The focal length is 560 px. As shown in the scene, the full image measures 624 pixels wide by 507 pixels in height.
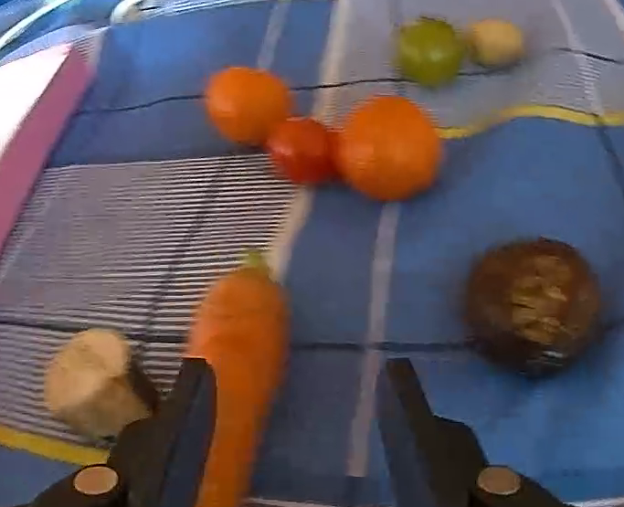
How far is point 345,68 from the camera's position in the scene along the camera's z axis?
28.7 centimetres

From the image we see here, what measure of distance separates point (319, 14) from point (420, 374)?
0.828 feet

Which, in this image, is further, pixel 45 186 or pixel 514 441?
pixel 45 186

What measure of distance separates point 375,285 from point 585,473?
0.298ft

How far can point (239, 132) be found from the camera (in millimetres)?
243

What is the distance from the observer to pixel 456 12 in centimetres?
29.8

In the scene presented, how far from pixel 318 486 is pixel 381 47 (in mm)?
232

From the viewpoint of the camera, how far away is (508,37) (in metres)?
0.25

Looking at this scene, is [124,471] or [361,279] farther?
[361,279]

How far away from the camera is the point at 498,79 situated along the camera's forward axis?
251 mm

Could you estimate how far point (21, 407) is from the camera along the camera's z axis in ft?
0.59

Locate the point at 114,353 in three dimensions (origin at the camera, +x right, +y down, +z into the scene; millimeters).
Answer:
(-59, 30, 159)

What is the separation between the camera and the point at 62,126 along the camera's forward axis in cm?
30.7

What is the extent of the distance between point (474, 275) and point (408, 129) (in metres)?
0.06

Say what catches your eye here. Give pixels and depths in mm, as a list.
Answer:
- small pale fruit (495, 40): 249 mm
- carrot (241, 390): 146 mm
- green tomato (431, 52): 246 mm
- red tomato (303, 150): 219 mm
- dark round fruit (534, 308): 142 mm

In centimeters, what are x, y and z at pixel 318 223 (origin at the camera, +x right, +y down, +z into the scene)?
(0.2, -1.1, 21.3)

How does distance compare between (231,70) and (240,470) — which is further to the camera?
(231,70)

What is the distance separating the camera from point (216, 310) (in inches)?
6.35
